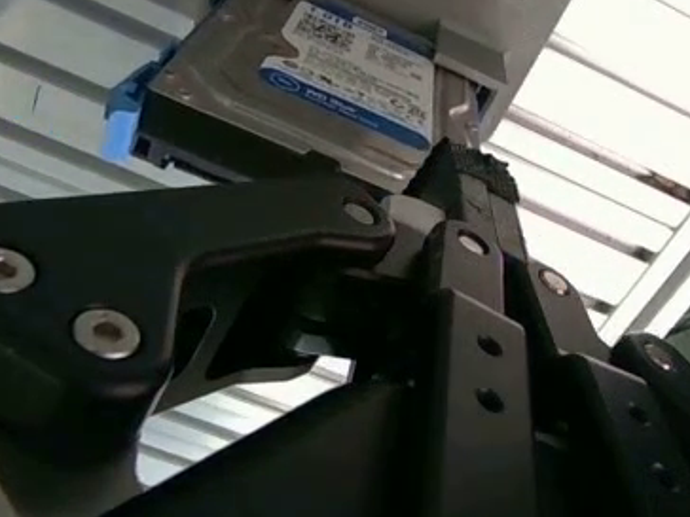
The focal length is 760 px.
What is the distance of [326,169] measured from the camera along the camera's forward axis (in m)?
0.210

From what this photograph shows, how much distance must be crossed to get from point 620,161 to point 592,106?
3.5 centimetres

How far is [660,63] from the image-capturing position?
1.092 ft

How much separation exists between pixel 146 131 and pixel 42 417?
0.491 feet

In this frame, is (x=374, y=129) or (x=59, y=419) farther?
(x=374, y=129)

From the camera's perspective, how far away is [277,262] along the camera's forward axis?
0.100 metres

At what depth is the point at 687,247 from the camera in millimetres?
385

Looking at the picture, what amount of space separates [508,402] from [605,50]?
29.0 centimetres

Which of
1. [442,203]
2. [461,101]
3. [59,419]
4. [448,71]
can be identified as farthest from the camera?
[448,71]

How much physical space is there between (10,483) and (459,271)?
6.5cm

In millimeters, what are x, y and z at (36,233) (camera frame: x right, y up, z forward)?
(-32, 3, 82)

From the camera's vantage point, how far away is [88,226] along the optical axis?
0.087m

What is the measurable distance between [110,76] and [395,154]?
20.1 centimetres

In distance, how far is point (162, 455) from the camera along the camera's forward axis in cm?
52.2

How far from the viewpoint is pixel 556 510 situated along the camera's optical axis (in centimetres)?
8.3

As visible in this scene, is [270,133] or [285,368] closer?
[285,368]

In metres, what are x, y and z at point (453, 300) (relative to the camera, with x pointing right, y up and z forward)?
(0.014, -0.005, 0.099)

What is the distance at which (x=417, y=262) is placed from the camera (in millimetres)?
118

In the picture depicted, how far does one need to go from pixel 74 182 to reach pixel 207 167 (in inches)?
8.67

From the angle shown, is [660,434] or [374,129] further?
[374,129]

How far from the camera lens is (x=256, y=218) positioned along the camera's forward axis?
0.101 metres

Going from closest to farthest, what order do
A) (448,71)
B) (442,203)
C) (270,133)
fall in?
(442,203) < (270,133) < (448,71)

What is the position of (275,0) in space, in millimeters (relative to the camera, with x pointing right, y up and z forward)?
(-26, 99, 288)
